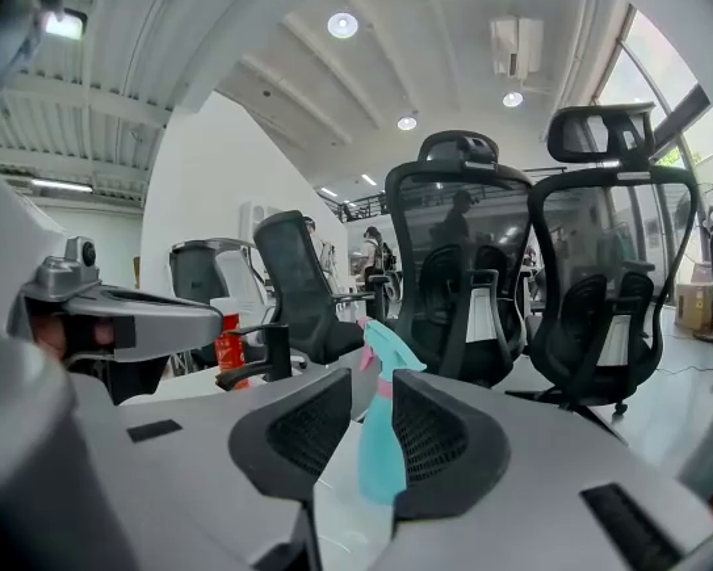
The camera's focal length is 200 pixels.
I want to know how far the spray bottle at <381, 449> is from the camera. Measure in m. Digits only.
0.149

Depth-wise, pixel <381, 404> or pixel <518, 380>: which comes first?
pixel <381, 404>

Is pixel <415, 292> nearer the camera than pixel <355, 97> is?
yes

